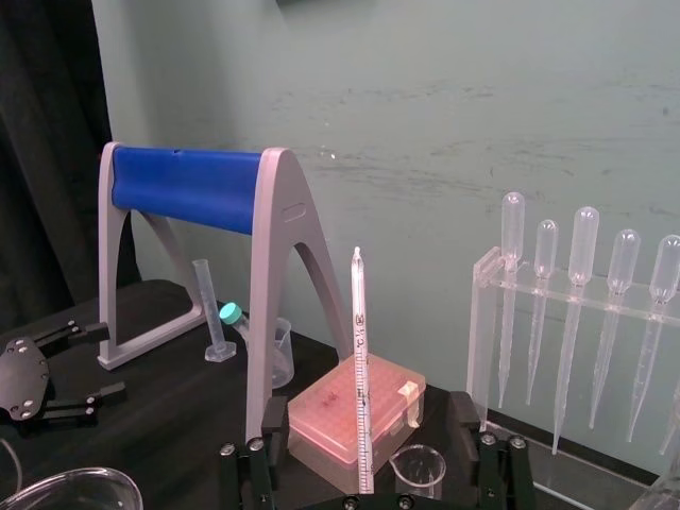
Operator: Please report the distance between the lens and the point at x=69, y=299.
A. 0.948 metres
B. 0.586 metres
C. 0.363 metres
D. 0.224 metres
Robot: A
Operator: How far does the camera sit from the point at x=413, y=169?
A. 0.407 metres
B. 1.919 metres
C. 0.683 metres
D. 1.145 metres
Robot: C
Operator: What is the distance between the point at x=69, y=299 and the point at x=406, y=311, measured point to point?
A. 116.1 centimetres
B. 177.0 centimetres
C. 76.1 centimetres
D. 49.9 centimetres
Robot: C
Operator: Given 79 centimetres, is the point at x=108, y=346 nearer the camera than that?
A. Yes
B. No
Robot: A
